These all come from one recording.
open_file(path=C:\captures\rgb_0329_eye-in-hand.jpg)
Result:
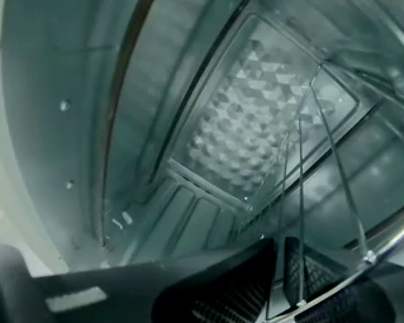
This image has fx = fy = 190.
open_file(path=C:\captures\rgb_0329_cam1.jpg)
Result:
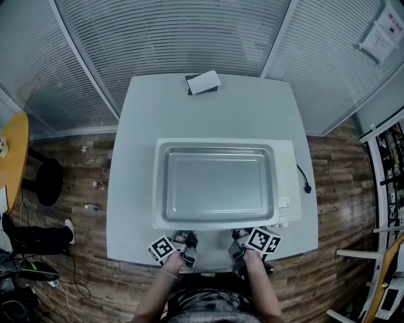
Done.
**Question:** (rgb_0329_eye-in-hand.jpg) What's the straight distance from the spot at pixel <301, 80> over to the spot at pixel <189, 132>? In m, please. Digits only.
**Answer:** 0.192

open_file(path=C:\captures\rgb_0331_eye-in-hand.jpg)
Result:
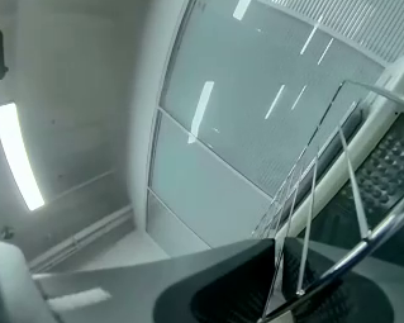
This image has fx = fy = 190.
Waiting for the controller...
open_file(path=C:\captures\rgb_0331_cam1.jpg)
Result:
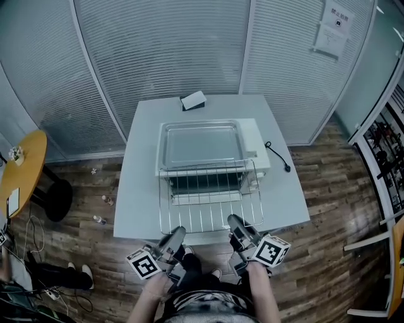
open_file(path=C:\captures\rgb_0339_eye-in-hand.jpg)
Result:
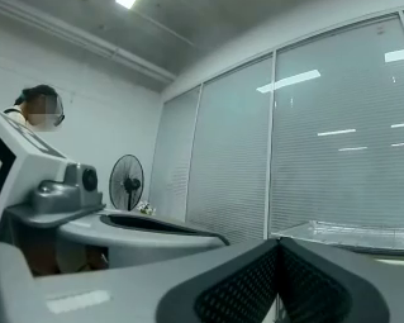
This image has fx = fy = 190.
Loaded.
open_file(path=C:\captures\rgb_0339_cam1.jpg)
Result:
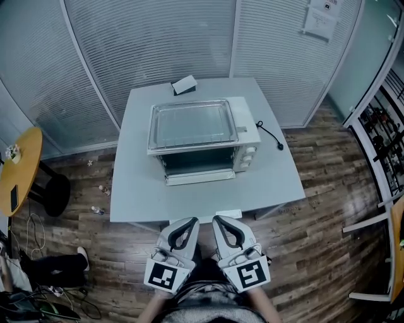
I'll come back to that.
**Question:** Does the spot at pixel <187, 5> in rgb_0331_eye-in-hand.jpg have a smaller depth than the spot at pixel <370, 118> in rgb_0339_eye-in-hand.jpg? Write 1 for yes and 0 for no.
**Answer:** 0

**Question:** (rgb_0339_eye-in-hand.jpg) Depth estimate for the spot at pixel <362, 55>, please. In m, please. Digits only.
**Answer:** 0.814

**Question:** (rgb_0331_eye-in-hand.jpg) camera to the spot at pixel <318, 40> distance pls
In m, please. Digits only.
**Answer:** 0.707

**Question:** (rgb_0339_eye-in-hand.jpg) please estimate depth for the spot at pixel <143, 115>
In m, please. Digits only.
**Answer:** 3.119

